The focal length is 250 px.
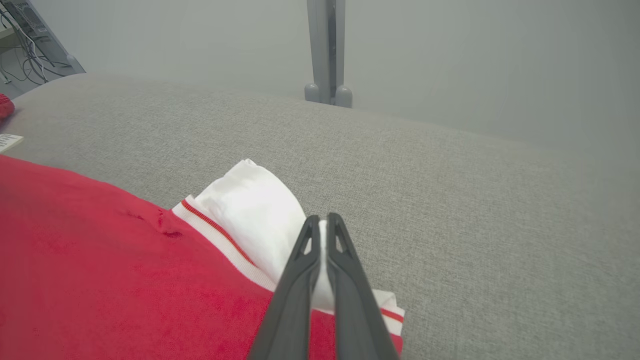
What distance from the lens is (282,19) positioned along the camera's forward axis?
0.488 meters

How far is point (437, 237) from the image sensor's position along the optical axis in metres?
0.176

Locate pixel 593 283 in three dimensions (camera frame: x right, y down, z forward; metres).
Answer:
(0.179, 0.054, 0.153)

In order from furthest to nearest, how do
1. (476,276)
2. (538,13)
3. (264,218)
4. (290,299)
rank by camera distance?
(538,13)
(476,276)
(264,218)
(290,299)

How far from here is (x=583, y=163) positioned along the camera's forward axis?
233mm

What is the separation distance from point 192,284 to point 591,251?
0.273 metres

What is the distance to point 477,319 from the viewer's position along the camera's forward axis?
0.141 meters

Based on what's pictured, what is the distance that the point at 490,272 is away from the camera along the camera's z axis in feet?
0.521

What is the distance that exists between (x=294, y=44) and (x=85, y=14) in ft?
2.252

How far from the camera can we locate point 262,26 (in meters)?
0.515

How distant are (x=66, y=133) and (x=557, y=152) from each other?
1.822ft

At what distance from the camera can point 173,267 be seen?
15.7 cm

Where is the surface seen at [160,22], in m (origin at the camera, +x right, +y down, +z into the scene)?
(-0.402, -0.452, 0.605)

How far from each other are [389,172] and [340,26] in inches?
15.69

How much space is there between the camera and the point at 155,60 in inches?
28.18

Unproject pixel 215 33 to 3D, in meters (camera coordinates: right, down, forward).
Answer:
(-0.246, -0.394, 0.572)

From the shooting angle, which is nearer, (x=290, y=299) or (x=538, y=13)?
(x=290, y=299)

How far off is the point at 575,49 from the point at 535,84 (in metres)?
0.068

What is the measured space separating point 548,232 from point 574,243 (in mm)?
18

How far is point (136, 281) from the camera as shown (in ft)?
0.505

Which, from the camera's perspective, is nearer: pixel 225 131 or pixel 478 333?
pixel 478 333

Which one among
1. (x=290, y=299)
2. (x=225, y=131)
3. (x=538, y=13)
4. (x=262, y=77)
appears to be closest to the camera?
(x=290, y=299)
